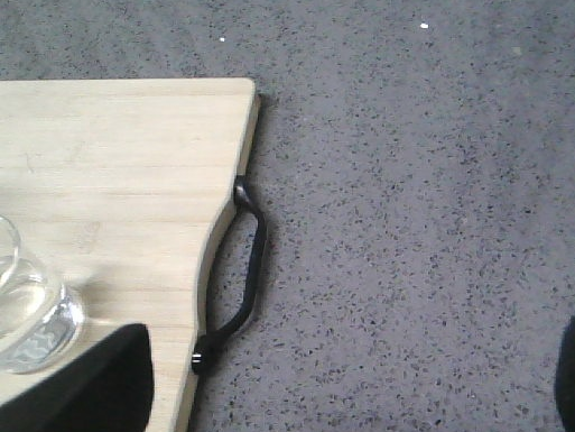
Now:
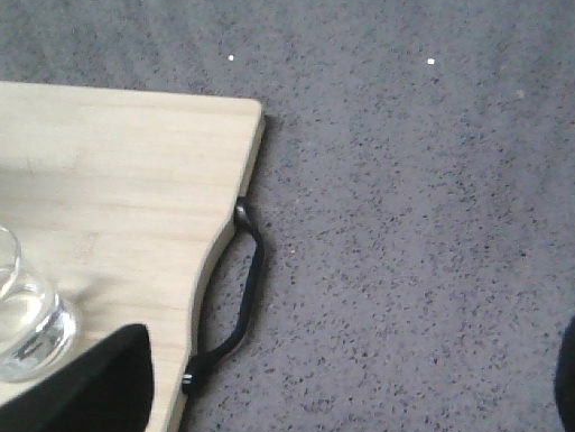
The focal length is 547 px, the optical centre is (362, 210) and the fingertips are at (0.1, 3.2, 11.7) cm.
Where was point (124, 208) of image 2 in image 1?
[124, 195]
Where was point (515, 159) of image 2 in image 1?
[515, 117]
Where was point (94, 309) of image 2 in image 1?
[101, 296]
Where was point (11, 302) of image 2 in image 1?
[16, 294]
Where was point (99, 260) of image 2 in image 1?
[102, 249]
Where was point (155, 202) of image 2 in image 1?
[154, 188]
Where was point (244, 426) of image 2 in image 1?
[257, 402]
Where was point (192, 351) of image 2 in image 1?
[200, 331]
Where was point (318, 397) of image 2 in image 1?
[329, 368]
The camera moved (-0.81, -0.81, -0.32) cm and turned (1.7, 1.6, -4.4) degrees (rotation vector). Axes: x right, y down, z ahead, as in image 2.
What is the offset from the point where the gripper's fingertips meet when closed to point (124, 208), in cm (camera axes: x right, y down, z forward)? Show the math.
Same point in image 1: (124, 195)
Lens distortion: small
With the camera's turn undone = (124, 195) rotated by (-1.7, -1.6, 4.4) degrees = (107, 192)
Shift in x = 107 − 124 = -17 px
Pixels from centre = 107 − 362 = -255 px
Depth = (focal length × move right − pixels from centre × move ahead) / shift = (547 × (-0.81) − (-255) × (-0.32)) / (-17) = (-443.07 − 81.6) / (-17) = -524.67 / (-17) = 30.9 cm
Right of the camera = (x − centre x) × depth / focal length = (124 − 362) × 30.9 / 547 = -13.4 cm
Down from the camera = (y − centre y) × depth / focal length = (208 − 210) × 30.9 / 547 = -0.1 cm
Offset = (right, down, depth) − fingertips = (-13.4, -0.1, 30.9) − (0.1, 3.2, 11.7) = (-13.5, -3.3, 19.2) cm
Between the fingers? no
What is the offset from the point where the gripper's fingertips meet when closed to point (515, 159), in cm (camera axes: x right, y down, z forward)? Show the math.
Same point in image 1: (515, 117)
Lens distortion: small
With the camera's turn undone = (515, 117) rotated by (-1.7, -1.6, 4.4) degrees = (504, 146)
Shift in y = 146 − 159 = -13 px
Pixels from centre = 146 − 210 = -64 px
Depth = (focal length × move down − pixels from centre × move ahead) / shift = (547 × (-0.81) − (-64) × (-0.32)) / (-13) = (-443.07 − 20.48) / (-13) = -463.55 / (-13) = 35.7 cm
Right of the camera = (x − centre x) × depth / focal length = (515 − 362) × 35.7 / 547 = 10.0 cm
Down from the camera = (y − centre y) × depth / focal length = (159 − 210) × 35.7 / 547 = -3.3 cm
Offset = (right, down, depth) − fingertips = (10.0, -3.3, 35.7) − (0.1, 3.2, 11.7) = (9.9, -6.5, 24.0) cm
Between the fingers? no
